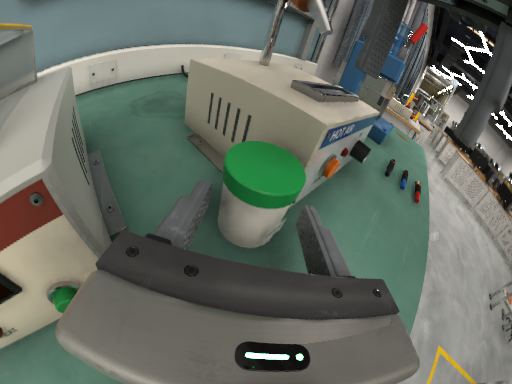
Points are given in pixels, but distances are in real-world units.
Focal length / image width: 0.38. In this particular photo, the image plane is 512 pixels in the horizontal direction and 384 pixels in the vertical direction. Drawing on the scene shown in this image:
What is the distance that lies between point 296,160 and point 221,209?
6.7 cm

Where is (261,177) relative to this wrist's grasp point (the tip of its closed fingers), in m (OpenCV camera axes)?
(0.003, -0.018, -0.036)

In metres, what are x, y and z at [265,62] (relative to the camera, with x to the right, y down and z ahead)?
(0.014, -0.193, 0.250)

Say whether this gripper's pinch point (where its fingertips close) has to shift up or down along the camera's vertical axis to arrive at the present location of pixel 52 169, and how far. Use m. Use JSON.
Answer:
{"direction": "up", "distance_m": 0.017}

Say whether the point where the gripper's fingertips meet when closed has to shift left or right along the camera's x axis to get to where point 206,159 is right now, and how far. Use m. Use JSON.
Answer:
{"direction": "left", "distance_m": 0.059}

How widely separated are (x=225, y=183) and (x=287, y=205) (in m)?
0.04

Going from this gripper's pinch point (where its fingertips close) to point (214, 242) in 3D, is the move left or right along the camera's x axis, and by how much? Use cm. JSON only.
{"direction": "left", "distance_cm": 3.4}

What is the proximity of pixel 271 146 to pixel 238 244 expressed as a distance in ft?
0.27

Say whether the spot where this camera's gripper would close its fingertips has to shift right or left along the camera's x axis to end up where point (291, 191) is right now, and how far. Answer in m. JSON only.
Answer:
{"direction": "right", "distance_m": 0.021}

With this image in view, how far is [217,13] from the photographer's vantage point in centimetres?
40.9

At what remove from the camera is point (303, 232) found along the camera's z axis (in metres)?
0.14

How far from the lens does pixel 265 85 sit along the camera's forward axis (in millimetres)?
161

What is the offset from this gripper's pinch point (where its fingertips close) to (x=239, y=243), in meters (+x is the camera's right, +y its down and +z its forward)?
(-0.013, 0.031, 0.001)

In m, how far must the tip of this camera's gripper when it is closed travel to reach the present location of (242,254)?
0.04

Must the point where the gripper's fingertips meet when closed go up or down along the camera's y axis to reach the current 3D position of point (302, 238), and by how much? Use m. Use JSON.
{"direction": "down", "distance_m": 0.023}

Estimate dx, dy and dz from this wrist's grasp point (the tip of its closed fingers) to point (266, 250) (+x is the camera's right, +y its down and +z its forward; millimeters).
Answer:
(9, 40, 9)

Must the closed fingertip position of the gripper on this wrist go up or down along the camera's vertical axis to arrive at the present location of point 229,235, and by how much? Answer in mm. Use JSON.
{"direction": "down", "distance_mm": 25}

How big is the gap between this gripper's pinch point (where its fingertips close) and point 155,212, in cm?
9.0

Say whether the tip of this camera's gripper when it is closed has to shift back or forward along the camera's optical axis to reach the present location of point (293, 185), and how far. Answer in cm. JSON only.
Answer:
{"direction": "back", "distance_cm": 3.4}

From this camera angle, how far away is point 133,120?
253 mm
